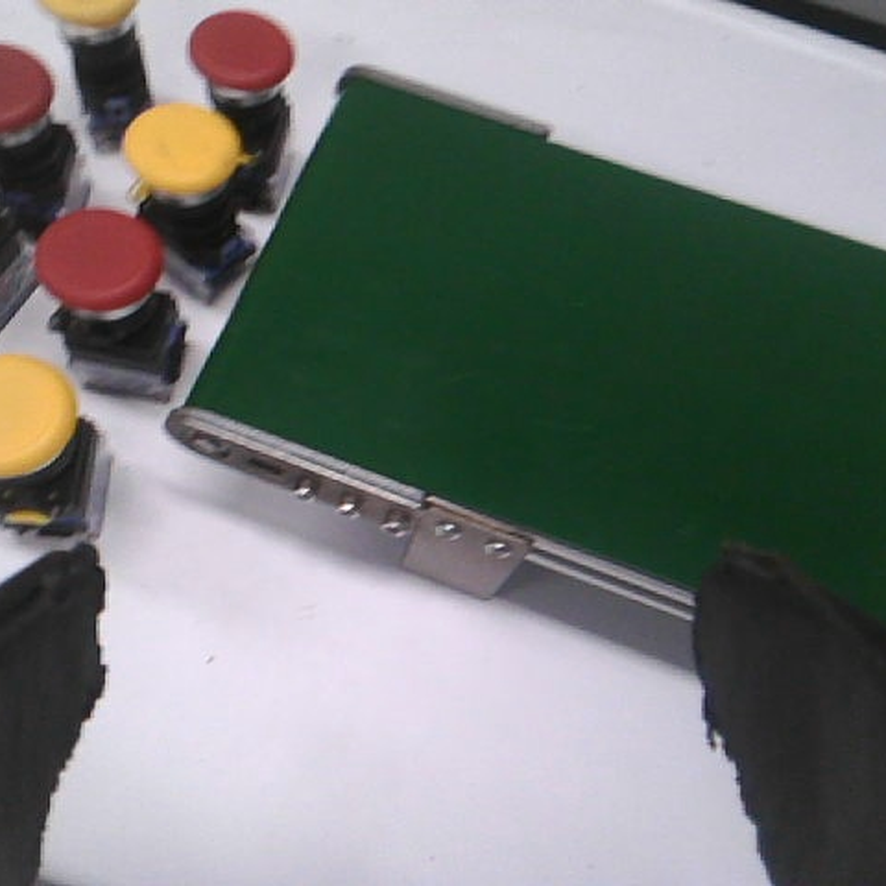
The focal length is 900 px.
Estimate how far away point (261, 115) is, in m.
0.343
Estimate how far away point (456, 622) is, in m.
0.320
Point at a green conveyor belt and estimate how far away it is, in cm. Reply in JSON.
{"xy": [637, 368], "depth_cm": 29.3}
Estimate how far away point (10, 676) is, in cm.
8.5
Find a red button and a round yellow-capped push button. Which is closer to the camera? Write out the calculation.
Red button: pixel (240, 50), depth ~ 32.7 cm
Round yellow-capped push button: pixel (6, 419), depth ~ 25.7 cm
Comparison: 25.7 < 32.7
Closer to the camera: round yellow-capped push button
